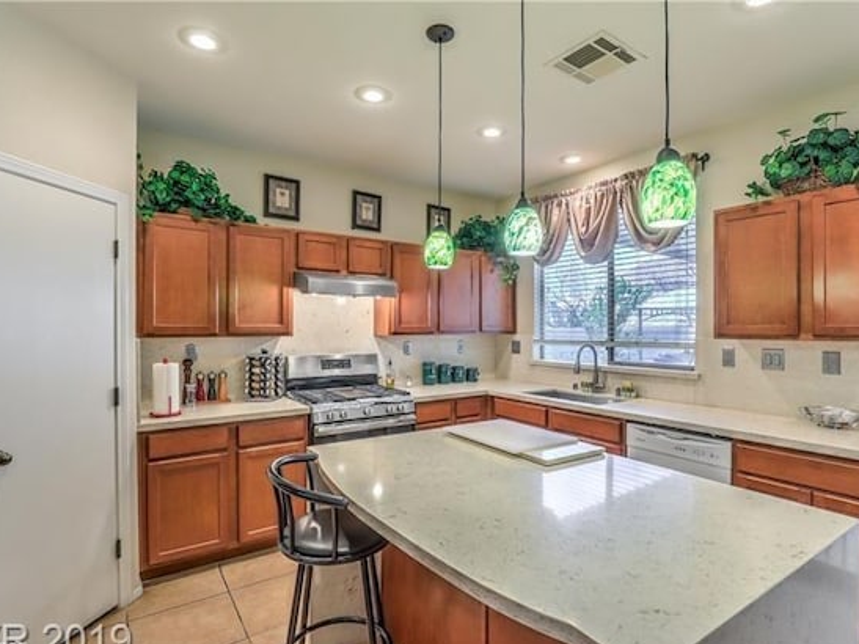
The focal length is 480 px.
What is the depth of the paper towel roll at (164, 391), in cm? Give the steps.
Edges: (167, 360), (166, 417)
Real size ≈ 34.2 cm
Apparent size = sqrt((167 - 166)^2 + (417 - 360)^2) = 57 px
Distance from the camera = focal length * real size / apparent size = 480 * 34.2 / 57 = 288.0 cm
